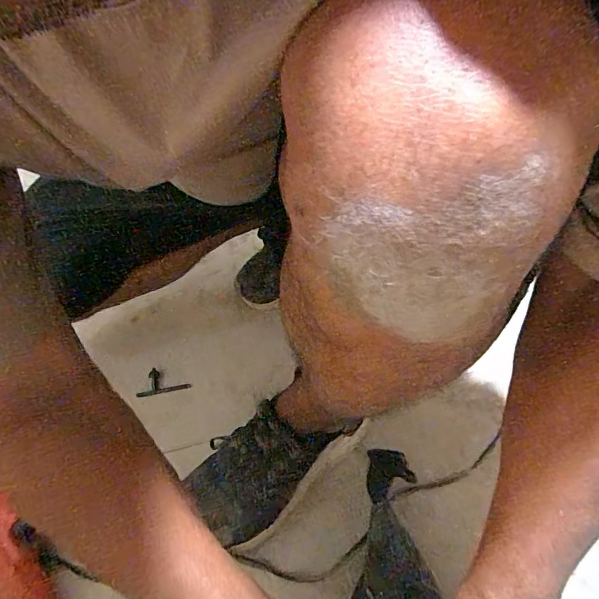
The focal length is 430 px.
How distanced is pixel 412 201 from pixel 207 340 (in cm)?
58.4

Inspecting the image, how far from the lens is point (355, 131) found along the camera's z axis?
5.13 inches

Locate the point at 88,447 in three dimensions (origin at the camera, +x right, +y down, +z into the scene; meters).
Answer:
(-0.148, 0.104, 0.304)

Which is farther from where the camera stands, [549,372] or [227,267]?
[227,267]

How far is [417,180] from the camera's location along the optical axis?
12.9cm

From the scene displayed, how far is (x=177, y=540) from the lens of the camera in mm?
311

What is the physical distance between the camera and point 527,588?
26.5cm

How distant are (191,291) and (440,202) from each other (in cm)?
62.9

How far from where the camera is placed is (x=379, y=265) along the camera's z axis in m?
0.145

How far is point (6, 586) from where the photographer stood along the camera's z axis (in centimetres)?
44.1

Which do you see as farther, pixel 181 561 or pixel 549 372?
pixel 181 561

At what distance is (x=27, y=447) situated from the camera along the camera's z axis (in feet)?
0.906

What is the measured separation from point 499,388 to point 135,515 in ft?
1.533

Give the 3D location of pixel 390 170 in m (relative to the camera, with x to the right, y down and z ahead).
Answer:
(0.027, -0.039, 0.130)

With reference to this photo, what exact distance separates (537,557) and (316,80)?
29.4cm

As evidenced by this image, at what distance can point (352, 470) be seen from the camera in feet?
1.743

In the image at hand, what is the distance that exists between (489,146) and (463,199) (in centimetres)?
1.6

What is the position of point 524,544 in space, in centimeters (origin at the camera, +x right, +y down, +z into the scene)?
(13.8, 15.0, 26.5)

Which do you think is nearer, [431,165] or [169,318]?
[431,165]

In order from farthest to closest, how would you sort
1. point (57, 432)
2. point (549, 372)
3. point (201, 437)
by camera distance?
point (201, 437), point (57, 432), point (549, 372)

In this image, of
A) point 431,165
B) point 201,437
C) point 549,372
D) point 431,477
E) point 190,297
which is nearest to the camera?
point 431,165

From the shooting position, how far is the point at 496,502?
0.963 ft

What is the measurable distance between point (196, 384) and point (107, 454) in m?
0.325
